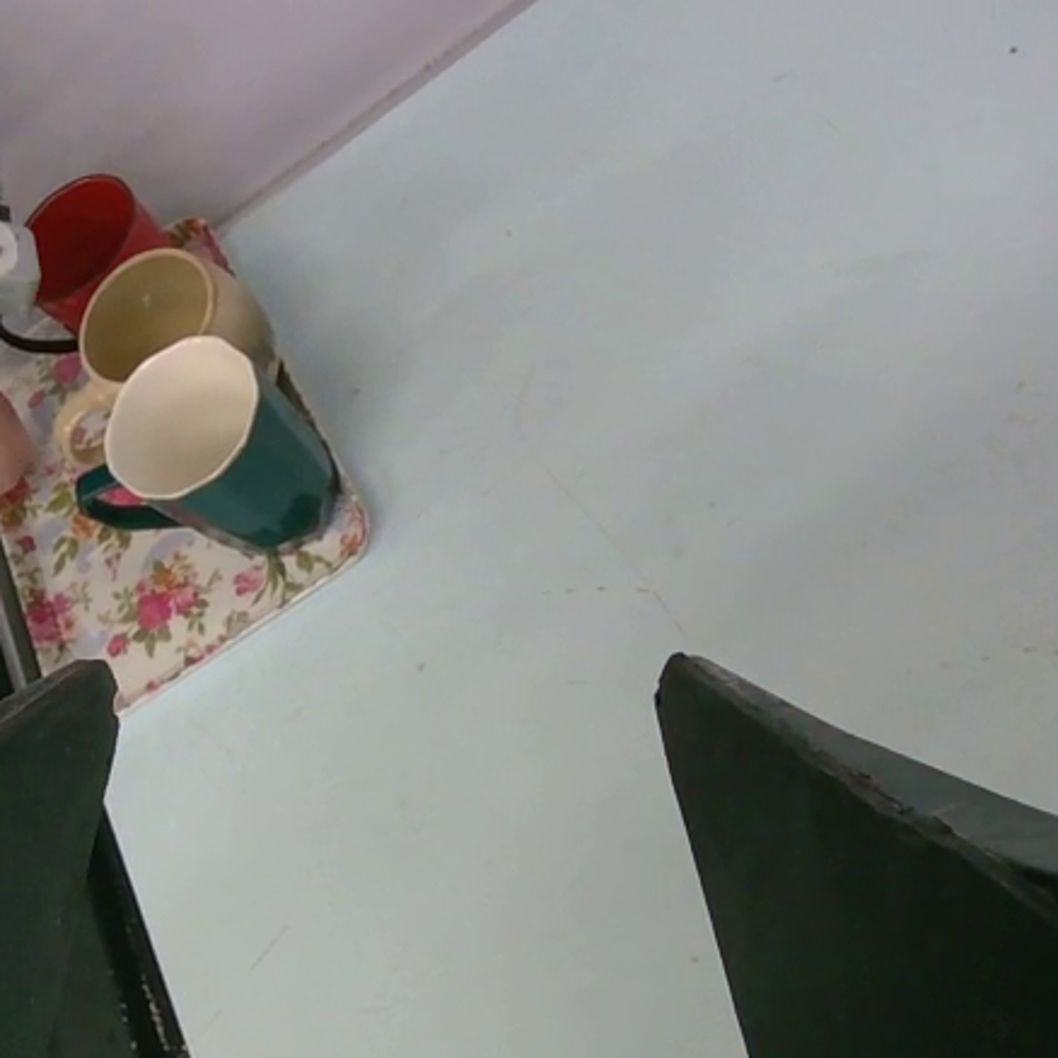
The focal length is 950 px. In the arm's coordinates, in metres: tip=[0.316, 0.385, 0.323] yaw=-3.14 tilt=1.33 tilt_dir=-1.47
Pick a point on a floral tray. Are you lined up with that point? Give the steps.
Floral tray: pixel (153, 619)
Where the gripper would land if it went straight down: (645, 872)
Offset right in the image ≈ -0.260 m
Offset up in the image ≈ 0.150 m
Image right, in the arm's axes = (cos(yaw), sin(yaw)) = (cos(-3.14), sin(-3.14)) = (-1.000, -0.002)
Image up, in the arm's axes = (-sin(yaw), cos(yaw)) = (0.002, -1.000)
Move = offset right · image right + offset up · image up = -0.260 · (-1.000, -0.002) + 0.150 · (0.002, -1.000) = (0.260, -0.149) m
New position = tip + move = (0.316, 0.385) + (0.260, -0.149) = (0.576, 0.236) m
Length of the move = √(0.260² + (-0.149)²) = 0.300 m
Lined up (within 0.02 m)? 0.300 ≥ 0.02, so no
